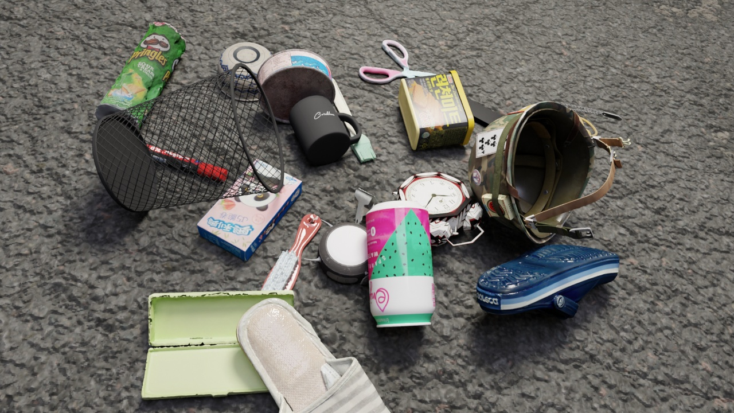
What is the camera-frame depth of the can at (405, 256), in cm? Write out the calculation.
Opposite edges: (396, 200), (401, 326)
Physical size parallel to the image plane ≈ 17.4 cm
Apparent size = √((401 - 396)² + (326 - 200)²) = 126 px
Focal length ≈ 530 px
Depth = focal length · physical size / apparent size = 530 · 17.4 / 126 = 73.2 cm
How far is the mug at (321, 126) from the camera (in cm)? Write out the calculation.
Opposite edges: (308, 96), (339, 159)
Physical size parallel to the image plane ≈ 11.9 cm
Apparent size = √((339 - 308)² + (159 - 96)²) = 70 px
Depth = focal length · physical size / apparent size = 530 · 11.9 / 70 = 90.1 cm
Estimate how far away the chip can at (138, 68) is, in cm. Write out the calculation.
Opposite edges: (162, 22), (98, 120)
Physical size parallel to the image plane ≈ 20.1 cm
Apparent size = √((162 - 98)² + (120 - 22)²) = 117 px
Depth = focal length · physical size / apparent size = 530 · 20.1 / 117 = 91.1 cm
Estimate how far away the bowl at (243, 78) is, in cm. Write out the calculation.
Opposite edges: (244, 42), (244, 101)
Physical size parallel to the image plane ≈ 10.8 cm
Apparent size = 101 - 42 = 59 px
Depth = focal length · physical size / apparent size = 530 · 10.8 / 59 = 97.0 cm
